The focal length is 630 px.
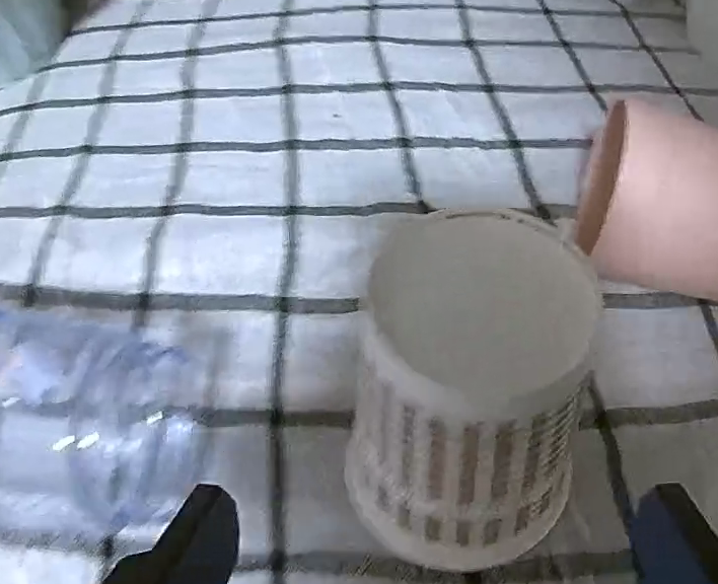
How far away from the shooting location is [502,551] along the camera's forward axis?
170 mm

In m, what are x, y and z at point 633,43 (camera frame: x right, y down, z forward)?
(0.181, -0.173, 0.371)

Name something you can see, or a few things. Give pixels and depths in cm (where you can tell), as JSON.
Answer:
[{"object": "plaid cloth", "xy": [293, 188], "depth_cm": 28.7}, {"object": "checked paper cup", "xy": [469, 385], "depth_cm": 11.5}, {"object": "clear plastic jar", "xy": [29, 396]}]

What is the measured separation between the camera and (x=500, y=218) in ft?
0.453

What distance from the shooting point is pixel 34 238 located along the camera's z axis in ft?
0.910

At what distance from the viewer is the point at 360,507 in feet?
0.617

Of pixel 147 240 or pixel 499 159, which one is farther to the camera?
pixel 499 159

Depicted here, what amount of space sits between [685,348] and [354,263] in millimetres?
138

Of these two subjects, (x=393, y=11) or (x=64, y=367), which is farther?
(x=393, y=11)

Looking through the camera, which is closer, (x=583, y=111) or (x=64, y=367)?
(x=64, y=367)

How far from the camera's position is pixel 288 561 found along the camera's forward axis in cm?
18.1

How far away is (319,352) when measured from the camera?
229 millimetres

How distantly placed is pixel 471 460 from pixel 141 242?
7.72 inches

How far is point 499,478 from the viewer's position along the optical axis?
0.136 m

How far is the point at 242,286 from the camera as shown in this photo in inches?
9.91

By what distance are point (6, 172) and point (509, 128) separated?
284 mm

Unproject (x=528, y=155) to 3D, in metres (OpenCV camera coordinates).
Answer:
(0.083, -0.068, 0.295)

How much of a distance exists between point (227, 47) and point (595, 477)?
33.6 centimetres
